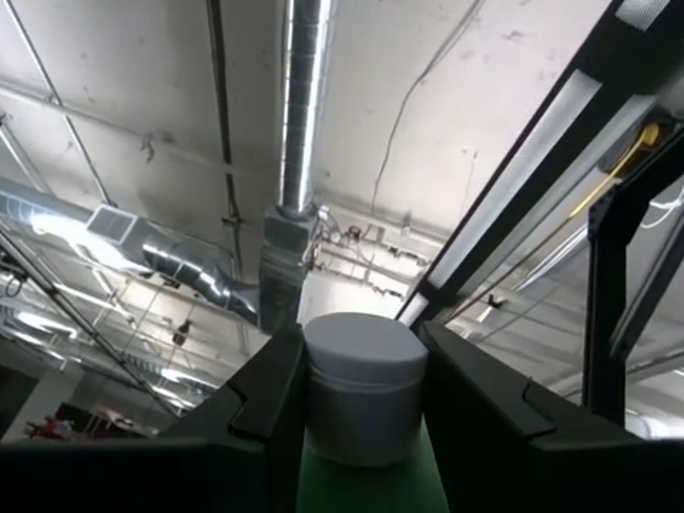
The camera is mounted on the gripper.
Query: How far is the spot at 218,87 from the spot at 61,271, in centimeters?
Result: 288 cm.
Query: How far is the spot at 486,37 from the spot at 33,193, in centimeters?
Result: 282 cm.
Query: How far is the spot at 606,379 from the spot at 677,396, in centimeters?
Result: 313 cm.
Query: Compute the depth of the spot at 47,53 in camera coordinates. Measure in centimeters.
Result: 187 cm.
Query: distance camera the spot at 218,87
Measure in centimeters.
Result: 177 cm.
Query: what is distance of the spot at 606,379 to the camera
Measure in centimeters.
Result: 51 cm.
